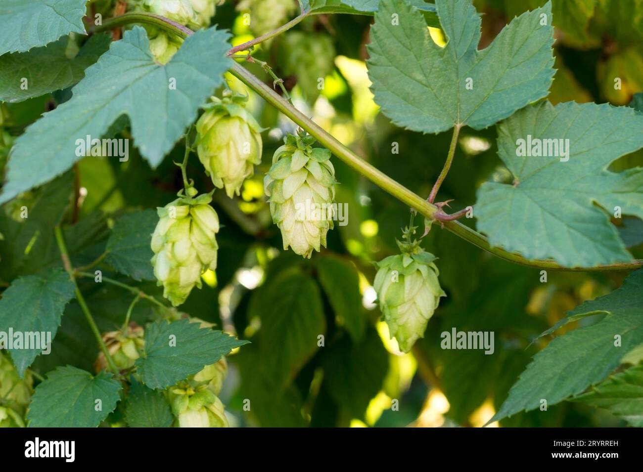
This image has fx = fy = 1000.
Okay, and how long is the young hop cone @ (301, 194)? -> About 38 millimetres
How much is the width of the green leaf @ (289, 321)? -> About 39 millimetres
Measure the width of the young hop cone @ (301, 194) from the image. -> About 21 millimetres
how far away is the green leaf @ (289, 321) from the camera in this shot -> About 516 millimetres
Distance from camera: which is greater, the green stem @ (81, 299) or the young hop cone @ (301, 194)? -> The green stem
